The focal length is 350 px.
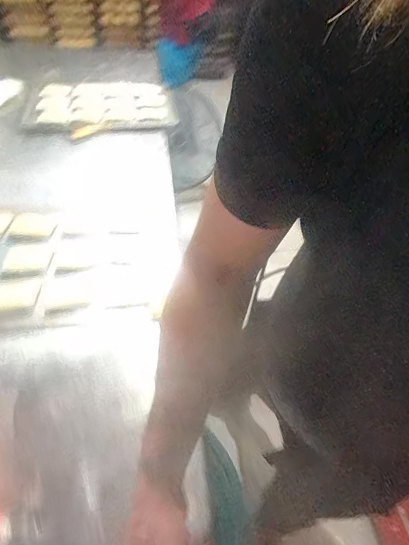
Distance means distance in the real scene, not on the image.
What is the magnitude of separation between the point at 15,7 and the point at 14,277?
3.537 ft

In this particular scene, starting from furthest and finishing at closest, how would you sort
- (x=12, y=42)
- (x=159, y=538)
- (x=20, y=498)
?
1. (x=12, y=42)
2. (x=20, y=498)
3. (x=159, y=538)

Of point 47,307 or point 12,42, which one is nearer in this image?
point 47,307

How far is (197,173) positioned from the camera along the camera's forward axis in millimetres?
1835

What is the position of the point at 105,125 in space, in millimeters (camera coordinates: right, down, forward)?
(-258, -384, 923)

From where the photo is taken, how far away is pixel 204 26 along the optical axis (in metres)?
0.848

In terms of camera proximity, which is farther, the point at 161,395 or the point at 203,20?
the point at 203,20

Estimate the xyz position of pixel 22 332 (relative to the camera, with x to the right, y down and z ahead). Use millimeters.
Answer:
(-291, 97, 566)

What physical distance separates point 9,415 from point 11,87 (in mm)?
877

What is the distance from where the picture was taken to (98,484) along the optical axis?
44.7 centimetres

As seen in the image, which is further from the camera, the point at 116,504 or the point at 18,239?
the point at 18,239

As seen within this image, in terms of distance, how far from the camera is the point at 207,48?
3.106 ft

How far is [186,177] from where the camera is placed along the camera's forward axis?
1.824m

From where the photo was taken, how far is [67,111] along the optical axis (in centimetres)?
92.5

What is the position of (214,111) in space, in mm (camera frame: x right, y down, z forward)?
(46, -728, 1597)

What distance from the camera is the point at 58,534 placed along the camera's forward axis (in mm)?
403

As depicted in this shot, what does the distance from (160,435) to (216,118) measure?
5.110 ft

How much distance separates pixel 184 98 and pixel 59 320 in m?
1.101

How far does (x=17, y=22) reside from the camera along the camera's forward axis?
49.70 inches

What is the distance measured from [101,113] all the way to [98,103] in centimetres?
5.3

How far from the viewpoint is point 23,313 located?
581mm

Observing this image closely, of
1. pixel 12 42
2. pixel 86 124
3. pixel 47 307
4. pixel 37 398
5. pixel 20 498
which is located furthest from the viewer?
pixel 12 42

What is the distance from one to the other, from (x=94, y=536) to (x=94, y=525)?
0.034 ft
